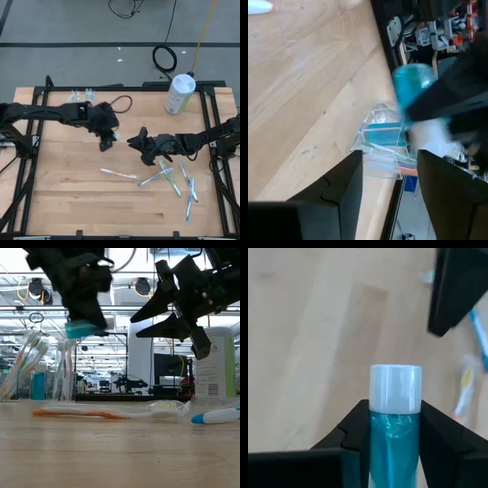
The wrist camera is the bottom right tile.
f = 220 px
> what is distance of the white cap @ (395,386) to the camera
Report lengths in cm.
8.8 centimetres.
> Find the gripper-frame vertical offset from the pointing axis to the white cap @ (395,386). Report lengths in cm.
1.9 centimetres up.
